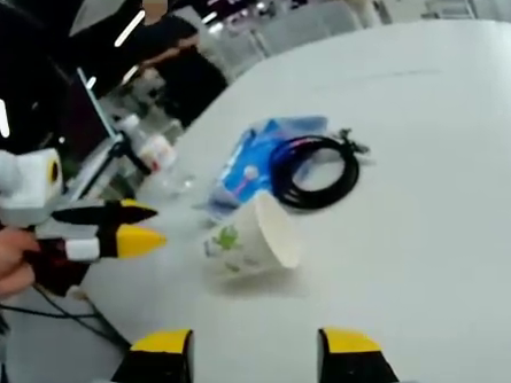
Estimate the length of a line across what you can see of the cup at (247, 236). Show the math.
Actual size ~ 6.3 cm
Edges: (241, 205), (256, 276)
Size in the image = sqrt((256 - 241)**2 + (276 - 205)**2) = 73 px
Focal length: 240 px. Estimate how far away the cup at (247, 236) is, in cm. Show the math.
Depth = focal length * actual size / size in the image = 240 * 6.3 / 73 = 20.7 cm
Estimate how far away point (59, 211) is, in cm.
20.7
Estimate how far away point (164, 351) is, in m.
0.080
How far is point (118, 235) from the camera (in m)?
0.200
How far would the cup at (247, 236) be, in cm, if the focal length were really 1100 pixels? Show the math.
Depth = focal length * actual size / size in the image = 1100 * 6.3 / 73 = 94.9 cm
